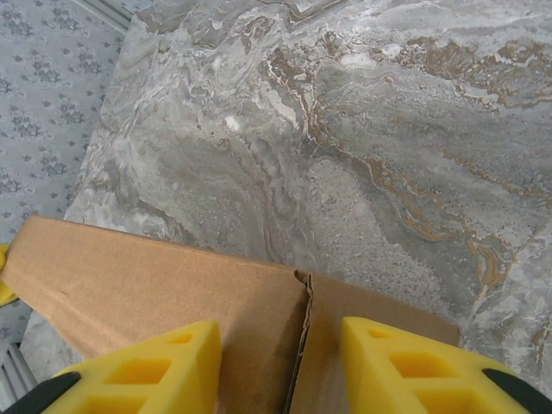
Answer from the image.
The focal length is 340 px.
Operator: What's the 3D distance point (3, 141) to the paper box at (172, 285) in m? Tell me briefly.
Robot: Around 0.713m.
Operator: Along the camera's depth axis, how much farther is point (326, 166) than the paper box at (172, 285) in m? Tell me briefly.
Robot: Close to 0.167m.
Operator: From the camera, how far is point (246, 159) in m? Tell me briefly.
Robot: Close to 0.358m.
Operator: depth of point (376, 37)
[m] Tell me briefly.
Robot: Depth: 0.290m.
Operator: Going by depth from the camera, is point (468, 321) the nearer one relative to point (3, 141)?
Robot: Yes
